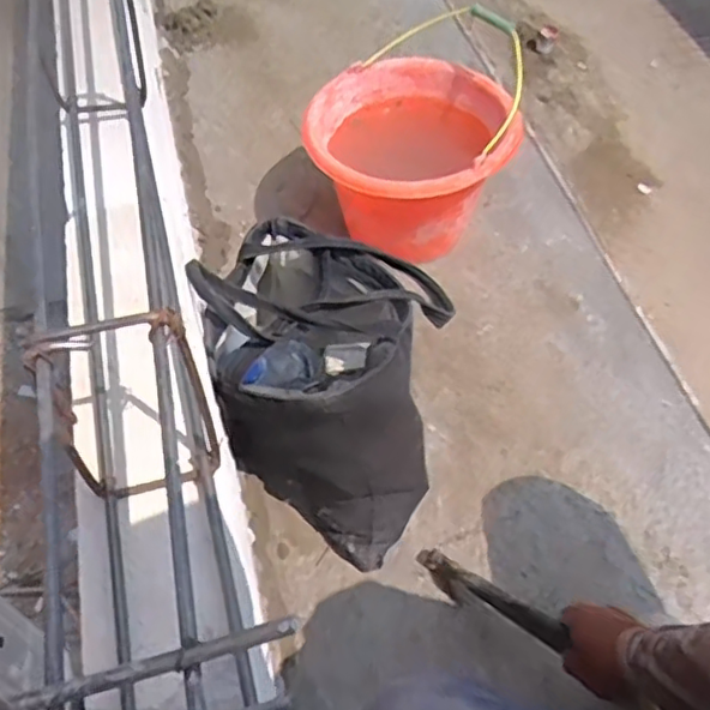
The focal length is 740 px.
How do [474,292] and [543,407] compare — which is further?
[474,292]

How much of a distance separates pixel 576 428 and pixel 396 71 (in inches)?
22.45

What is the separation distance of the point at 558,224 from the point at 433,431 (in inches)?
16.50

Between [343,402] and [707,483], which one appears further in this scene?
[707,483]

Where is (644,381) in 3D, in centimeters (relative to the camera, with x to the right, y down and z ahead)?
(38.2, 3.6, 97.4)

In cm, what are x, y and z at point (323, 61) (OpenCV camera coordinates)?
(-5.9, -54.2, 136.5)

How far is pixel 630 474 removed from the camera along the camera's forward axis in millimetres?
898

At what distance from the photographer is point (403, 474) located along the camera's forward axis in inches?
29.39

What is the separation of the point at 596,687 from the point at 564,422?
380 millimetres

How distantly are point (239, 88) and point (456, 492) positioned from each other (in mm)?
845

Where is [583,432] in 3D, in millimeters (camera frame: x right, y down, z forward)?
(289, 98, 935)

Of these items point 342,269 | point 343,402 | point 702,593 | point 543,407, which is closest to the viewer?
point 343,402

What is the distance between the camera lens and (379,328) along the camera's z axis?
24.49 inches

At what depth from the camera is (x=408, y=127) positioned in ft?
3.547

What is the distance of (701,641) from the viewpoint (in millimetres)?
523

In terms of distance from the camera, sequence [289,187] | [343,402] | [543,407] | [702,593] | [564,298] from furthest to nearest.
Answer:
1. [289,187]
2. [564,298]
3. [543,407]
4. [702,593]
5. [343,402]

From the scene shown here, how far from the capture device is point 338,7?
1442mm

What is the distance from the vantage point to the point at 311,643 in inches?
31.02

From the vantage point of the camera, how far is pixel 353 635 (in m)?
0.777

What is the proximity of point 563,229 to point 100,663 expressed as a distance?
3.140ft

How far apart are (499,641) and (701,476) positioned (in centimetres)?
33.9

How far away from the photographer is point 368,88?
3.517ft

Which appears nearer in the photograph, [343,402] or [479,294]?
[343,402]
